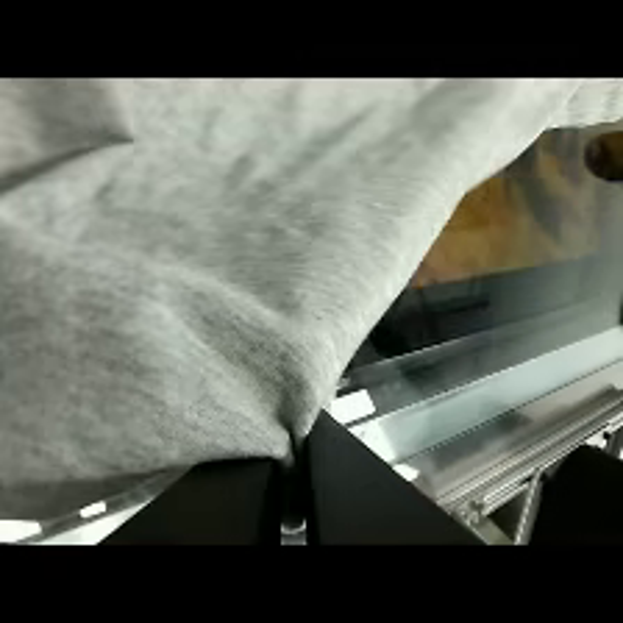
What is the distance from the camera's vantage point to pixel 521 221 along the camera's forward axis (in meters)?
0.440

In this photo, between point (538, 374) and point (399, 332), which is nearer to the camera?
point (399, 332)

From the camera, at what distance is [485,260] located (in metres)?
0.428

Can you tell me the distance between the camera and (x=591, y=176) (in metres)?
0.483

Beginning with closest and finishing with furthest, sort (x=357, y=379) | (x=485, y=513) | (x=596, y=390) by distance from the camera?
(x=357, y=379) < (x=485, y=513) < (x=596, y=390)

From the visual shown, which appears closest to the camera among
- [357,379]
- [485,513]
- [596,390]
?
[357,379]

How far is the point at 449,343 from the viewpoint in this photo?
0.435 m

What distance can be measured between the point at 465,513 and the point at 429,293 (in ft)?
0.539

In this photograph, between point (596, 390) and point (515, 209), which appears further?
point (596, 390)

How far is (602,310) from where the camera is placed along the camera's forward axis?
58.4cm

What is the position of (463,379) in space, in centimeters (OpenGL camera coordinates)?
(11.5, -3.8, -44.5)

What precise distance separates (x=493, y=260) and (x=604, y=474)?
0.243 meters

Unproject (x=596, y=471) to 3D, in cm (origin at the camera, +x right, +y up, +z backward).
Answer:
(25.6, -12.5, -55.8)

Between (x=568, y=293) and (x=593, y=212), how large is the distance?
0.065m

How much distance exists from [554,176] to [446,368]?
0.149 m

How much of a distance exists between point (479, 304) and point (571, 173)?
116mm

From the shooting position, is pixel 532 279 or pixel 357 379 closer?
pixel 357 379

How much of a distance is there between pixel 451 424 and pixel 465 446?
3.7cm

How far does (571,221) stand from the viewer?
1.610 ft

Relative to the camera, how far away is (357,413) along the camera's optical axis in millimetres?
372

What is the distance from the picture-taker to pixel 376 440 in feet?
1.276

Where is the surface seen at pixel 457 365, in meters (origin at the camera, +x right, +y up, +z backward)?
(0.111, -0.029, -0.443)

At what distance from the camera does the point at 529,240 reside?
1.502 feet
